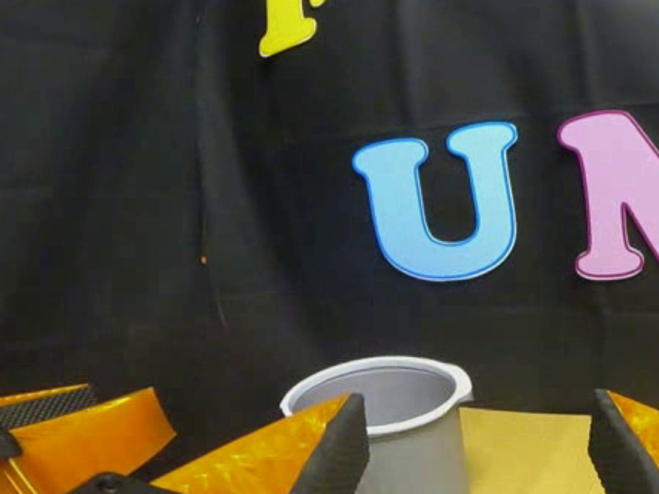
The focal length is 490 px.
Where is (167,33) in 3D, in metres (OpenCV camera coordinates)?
(-0.472, -0.602, 1.095)

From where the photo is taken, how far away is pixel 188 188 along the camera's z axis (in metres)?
1.232

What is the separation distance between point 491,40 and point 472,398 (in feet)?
2.670

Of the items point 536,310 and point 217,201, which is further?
point 217,201

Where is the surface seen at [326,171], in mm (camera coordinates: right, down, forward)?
(-10, -186, 1042)

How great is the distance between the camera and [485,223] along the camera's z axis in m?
0.819

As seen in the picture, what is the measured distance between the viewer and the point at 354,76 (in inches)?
36.65

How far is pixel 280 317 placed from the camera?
4.077 feet

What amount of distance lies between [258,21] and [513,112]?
743mm

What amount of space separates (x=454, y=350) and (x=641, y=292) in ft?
1.348

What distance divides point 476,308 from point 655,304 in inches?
13.39

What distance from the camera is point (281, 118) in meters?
1.097

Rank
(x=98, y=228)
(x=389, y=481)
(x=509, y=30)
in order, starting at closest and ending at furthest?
(x=389, y=481) < (x=509, y=30) < (x=98, y=228)

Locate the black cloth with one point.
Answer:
[8, 156]

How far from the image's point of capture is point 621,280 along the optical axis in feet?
2.209

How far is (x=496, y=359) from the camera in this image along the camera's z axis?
34.61 inches

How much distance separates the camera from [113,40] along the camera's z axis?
0.975m

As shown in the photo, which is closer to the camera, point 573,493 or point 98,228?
point 573,493
